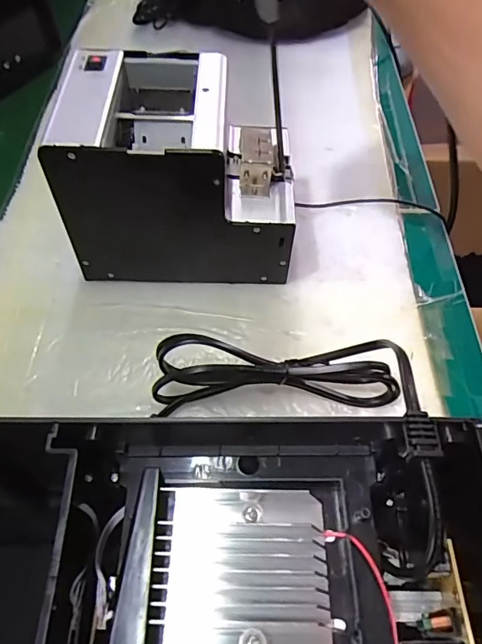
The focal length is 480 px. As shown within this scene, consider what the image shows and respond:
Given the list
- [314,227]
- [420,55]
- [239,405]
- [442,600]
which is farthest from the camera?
[314,227]

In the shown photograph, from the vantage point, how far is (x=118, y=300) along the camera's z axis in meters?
0.418

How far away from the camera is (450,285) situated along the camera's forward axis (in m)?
0.440

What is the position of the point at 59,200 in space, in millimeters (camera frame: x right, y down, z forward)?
(-133, -89, 352)

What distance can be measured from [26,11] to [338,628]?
733mm

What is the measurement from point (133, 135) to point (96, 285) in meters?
0.133

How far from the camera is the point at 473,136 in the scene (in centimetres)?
30.0

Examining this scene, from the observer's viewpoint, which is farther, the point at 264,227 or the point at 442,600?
the point at 264,227

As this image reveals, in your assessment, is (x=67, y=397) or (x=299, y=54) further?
(x=299, y=54)

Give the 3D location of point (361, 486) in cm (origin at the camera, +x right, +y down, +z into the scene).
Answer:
(6.0, 8.2, 23.8)

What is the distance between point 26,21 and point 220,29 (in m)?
0.255

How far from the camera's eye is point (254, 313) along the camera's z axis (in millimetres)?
414

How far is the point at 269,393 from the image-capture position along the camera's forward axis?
0.368m

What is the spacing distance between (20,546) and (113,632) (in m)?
0.153

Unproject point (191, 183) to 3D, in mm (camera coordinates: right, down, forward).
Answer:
(-35, -98, 338)

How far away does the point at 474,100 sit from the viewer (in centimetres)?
28.4

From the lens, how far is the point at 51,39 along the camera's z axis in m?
0.671

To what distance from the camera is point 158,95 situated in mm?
406

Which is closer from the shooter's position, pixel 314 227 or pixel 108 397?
pixel 108 397

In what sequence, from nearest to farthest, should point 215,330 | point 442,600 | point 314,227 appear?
1. point 442,600
2. point 215,330
3. point 314,227

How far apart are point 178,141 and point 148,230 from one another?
0.239 ft

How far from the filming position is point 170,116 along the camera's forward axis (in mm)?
362

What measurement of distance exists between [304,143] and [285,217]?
0.196 m
